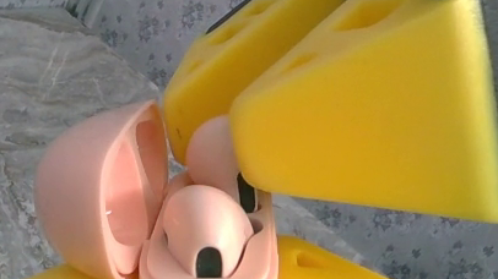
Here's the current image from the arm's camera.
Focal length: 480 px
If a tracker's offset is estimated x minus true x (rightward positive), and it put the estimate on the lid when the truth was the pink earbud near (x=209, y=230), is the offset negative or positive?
Negative.
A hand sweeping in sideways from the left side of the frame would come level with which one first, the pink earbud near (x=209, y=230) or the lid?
The lid.
